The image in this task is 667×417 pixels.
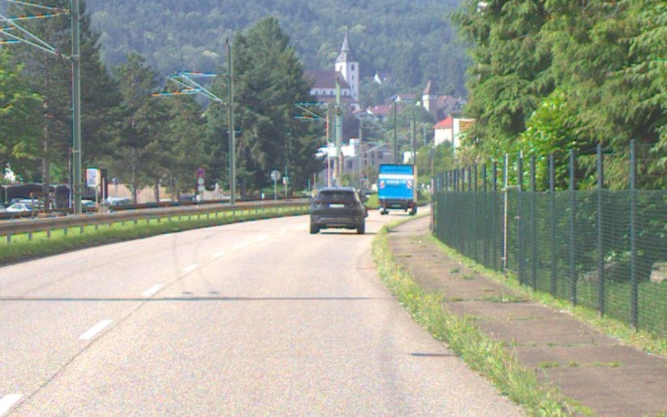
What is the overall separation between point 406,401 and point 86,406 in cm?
229

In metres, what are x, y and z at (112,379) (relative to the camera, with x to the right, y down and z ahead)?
(-1.73, 1.33, 21.92)

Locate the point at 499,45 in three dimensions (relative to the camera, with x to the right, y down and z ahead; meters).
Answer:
(3.25, -3.17, 55.14)

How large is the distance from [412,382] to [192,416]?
12.5 ft

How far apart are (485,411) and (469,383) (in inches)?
112

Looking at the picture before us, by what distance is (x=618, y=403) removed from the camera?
62.2ft

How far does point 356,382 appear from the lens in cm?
2200

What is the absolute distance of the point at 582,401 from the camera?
18.5 metres

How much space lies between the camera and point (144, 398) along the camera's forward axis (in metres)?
20.0

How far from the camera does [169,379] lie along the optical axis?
22012mm

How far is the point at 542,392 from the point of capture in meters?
19.9

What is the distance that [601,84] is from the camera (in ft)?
119

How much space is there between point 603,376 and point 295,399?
2.75 m

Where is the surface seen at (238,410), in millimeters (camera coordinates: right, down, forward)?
(-639, 1357, 18900)

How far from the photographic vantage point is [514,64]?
54538mm

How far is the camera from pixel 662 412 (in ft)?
58.9
